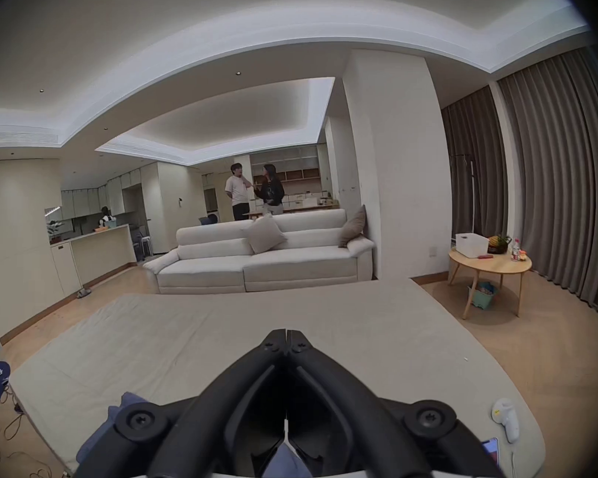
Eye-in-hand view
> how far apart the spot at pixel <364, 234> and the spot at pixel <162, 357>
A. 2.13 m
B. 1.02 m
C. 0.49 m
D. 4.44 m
A
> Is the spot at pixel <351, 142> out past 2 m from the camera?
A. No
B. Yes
B
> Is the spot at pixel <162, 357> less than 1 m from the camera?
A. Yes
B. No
A
